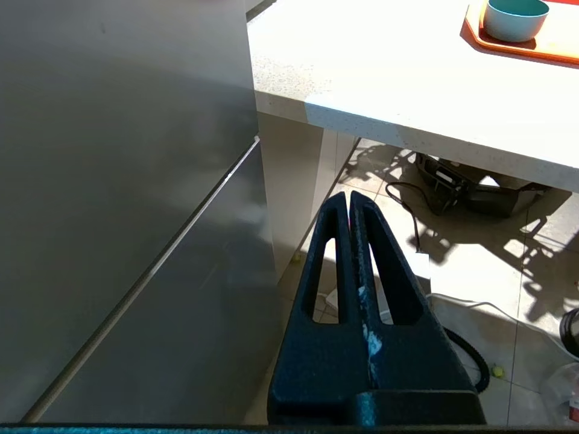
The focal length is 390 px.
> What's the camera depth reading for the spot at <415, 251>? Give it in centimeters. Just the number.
145.4
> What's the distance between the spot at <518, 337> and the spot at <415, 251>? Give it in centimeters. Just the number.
44.4
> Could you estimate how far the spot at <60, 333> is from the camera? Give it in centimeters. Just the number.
34.4
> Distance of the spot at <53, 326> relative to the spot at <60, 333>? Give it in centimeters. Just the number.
1.2
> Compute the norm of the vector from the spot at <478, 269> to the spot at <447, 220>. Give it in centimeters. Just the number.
25.3
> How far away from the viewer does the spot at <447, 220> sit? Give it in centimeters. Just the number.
155.6
